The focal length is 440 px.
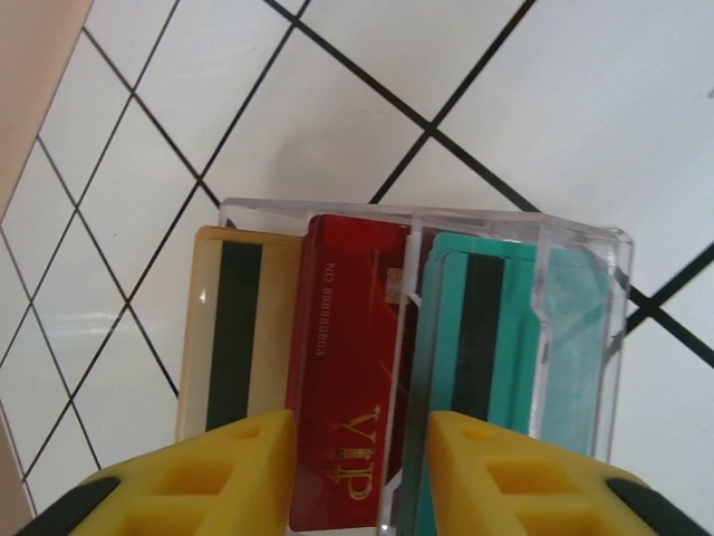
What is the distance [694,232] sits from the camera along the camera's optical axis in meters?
0.129

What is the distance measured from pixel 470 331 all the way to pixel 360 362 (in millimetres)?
32

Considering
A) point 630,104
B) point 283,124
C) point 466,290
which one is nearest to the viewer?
point 466,290

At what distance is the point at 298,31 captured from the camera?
216 millimetres

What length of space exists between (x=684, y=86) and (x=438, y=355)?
11.0 cm

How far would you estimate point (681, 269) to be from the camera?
0.130 meters

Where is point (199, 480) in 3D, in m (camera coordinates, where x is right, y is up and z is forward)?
(-0.026, -0.035, 0.072)

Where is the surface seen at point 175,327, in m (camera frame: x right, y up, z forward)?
(-0.105, -0.033, 0.257)

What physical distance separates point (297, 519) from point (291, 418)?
56 millimetres

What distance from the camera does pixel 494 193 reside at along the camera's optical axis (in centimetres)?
16.1

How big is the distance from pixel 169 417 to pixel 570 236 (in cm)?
23.6

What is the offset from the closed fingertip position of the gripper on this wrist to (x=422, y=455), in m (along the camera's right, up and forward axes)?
(0.017, -0.016, 0.026)

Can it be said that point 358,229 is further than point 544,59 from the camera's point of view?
No

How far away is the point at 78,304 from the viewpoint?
0.319 m

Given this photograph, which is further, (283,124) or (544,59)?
(283,124)

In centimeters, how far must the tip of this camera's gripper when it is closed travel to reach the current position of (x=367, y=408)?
3.5

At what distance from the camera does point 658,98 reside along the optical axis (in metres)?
0.135

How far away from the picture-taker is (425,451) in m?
0.119

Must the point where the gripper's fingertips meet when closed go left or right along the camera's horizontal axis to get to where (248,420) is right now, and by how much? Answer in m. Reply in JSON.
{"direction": "left", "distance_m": 0.022}

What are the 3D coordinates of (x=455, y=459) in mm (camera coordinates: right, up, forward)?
(16, -30, 70)

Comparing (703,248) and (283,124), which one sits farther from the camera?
(283,124)

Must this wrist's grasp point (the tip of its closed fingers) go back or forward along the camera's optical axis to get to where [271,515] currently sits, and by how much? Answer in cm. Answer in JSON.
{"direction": "back", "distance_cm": 2.0}

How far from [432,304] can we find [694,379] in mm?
81

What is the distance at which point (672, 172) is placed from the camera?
133 millimetres

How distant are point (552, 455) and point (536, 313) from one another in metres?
0.049

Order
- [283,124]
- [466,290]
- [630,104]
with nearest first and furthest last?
[466,290]
[630,104]
[283,124]

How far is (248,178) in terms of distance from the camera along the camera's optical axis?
0.756ft
